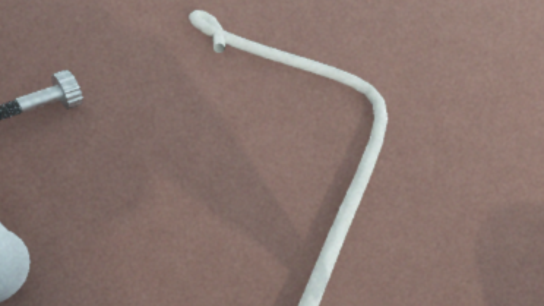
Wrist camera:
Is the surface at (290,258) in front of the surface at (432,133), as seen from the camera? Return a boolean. true
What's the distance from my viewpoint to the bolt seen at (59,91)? 167 millimeters
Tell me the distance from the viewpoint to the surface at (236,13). 244 millimeters
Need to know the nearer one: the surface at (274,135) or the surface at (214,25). the surface at (274,135)
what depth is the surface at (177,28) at 225 millimeters
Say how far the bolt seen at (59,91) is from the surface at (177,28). 78 millimeters
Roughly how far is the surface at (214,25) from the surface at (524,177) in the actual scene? 159 millimeters
